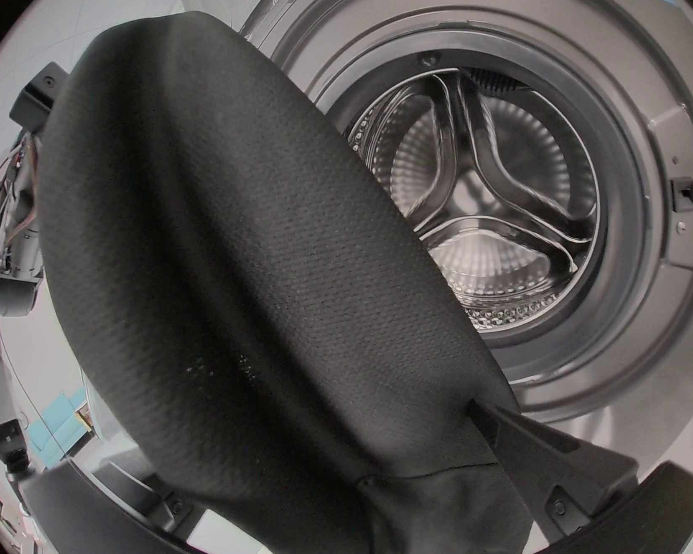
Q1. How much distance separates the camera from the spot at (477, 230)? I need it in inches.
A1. 15.4

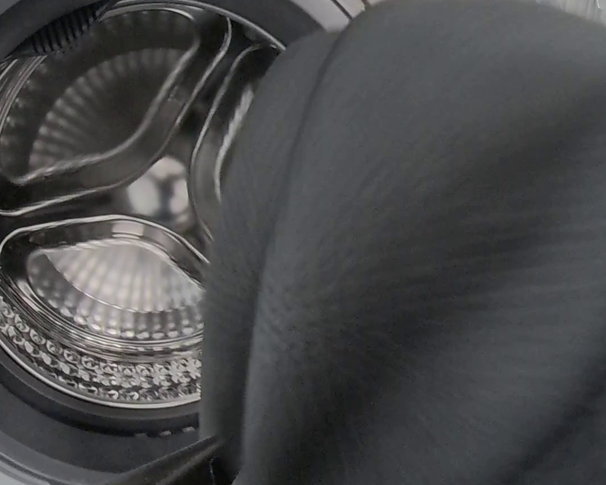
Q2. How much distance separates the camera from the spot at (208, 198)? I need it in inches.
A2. 17.0

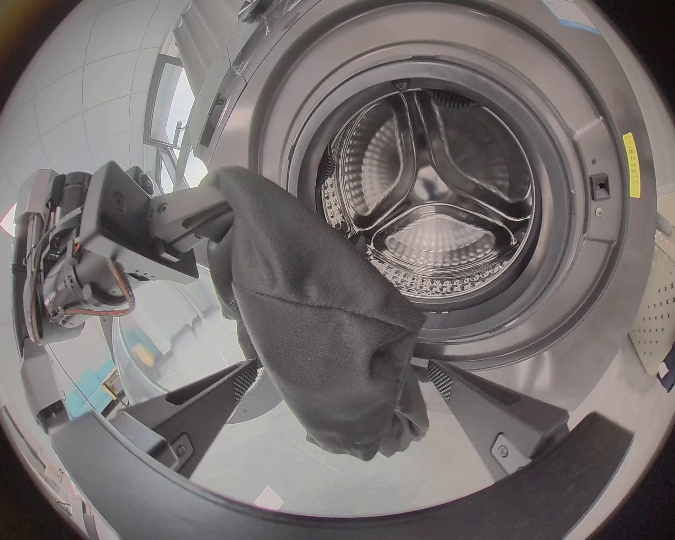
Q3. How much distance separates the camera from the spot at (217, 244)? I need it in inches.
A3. 4.2

